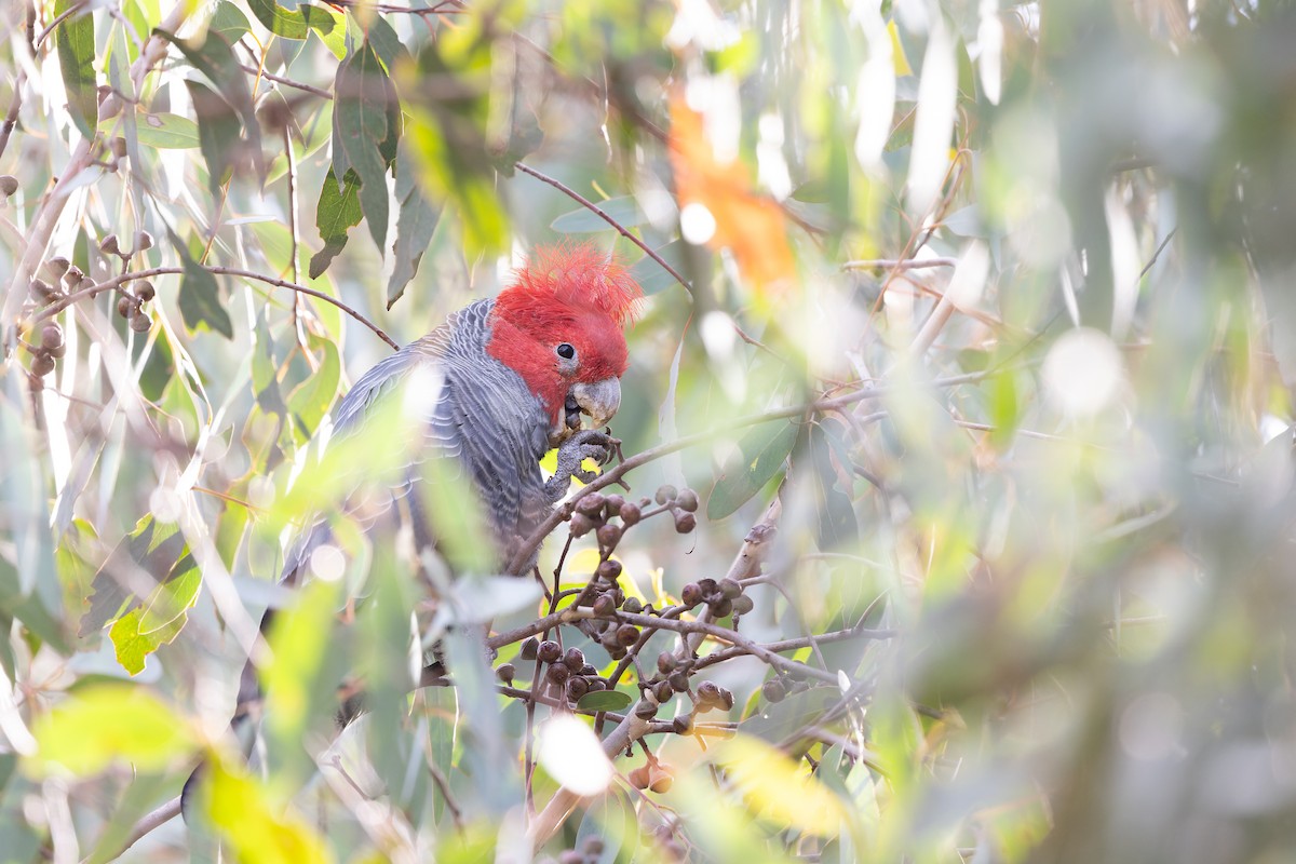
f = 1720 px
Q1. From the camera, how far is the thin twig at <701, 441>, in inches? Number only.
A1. 26

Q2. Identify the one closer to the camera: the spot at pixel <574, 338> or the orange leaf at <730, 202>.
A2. orange leaf at <730, 202>

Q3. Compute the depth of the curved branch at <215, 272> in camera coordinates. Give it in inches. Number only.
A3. 29

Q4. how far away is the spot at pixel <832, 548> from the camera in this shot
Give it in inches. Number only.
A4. 28

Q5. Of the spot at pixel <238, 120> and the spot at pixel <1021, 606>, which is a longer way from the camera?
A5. spot at pixel <238, 120>

